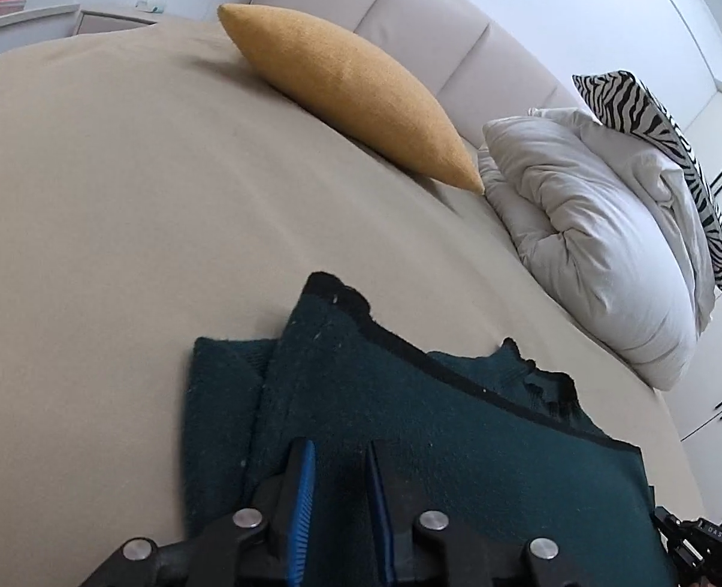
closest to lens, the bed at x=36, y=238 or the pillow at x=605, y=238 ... The bed.
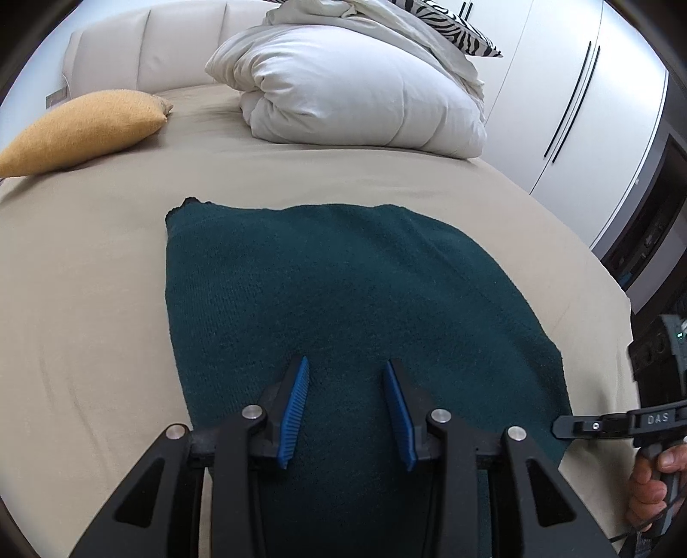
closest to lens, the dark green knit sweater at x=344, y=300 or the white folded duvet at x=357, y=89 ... The dark green knit sweater.
